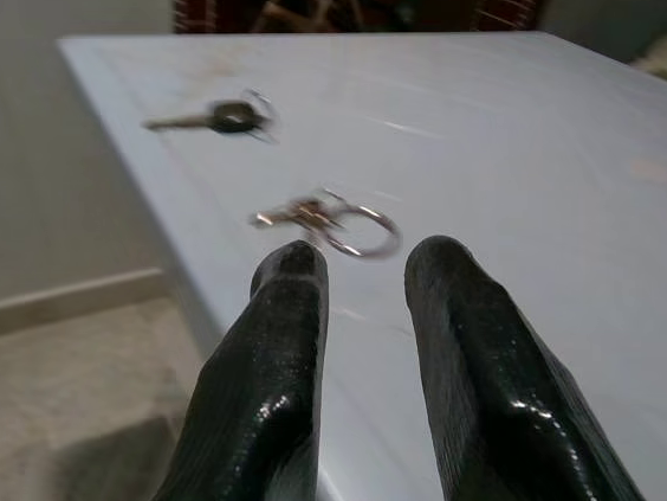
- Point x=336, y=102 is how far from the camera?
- About 400 mm
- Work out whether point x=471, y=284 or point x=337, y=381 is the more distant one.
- Point x=337, y=381
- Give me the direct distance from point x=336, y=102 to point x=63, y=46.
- About 248 mm
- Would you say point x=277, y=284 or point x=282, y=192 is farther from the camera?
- Point x=282, y=192
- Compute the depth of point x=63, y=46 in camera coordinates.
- About 412 mm
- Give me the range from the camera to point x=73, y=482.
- About 800 mm
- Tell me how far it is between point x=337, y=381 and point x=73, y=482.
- About 835 mm
